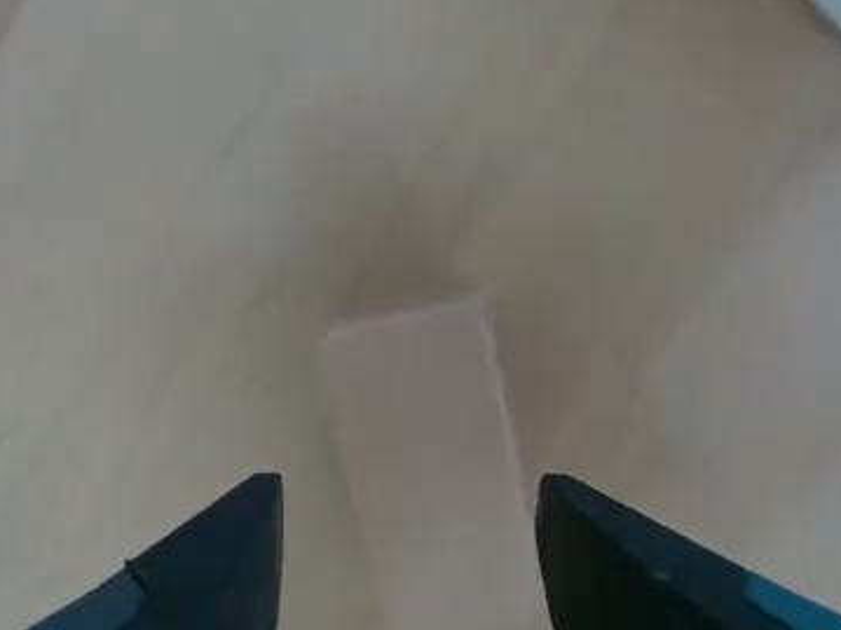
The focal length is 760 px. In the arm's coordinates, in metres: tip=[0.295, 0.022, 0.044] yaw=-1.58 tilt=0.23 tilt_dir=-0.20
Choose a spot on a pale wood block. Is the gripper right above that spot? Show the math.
Pale wood block: at (425, 478)
Where the gripper would land: (379, 461)
Error right in the picture: about 0.009 m
Error up in the picture: about -0.004 m
Picture right, in the arm's axes = (cos(yaw), sin(yaw)) = (cos(-1.58), sin(-1.58)) = (-0.009, -1.000)
Picture up, in the arm's axes = (-sin(yaw), cos(yaw)) = (1.000, -0.009)
Move = error right * picture right + error up * picture up = 0.009 * (-0.009, -1.000) + (-0.004) * (1.000, -0.009) = (-0.004, -0.009) m
Target = tip + move = (0.295, 0.022) + (-0.004, -0.009) = (0.291, 0.013) m
Distance to move = sqrt((-0.004)^2 + (-0.009)^2) = 0.010 m
Lined up (within 0.02 m)? 0.010 < 0.02, so yes
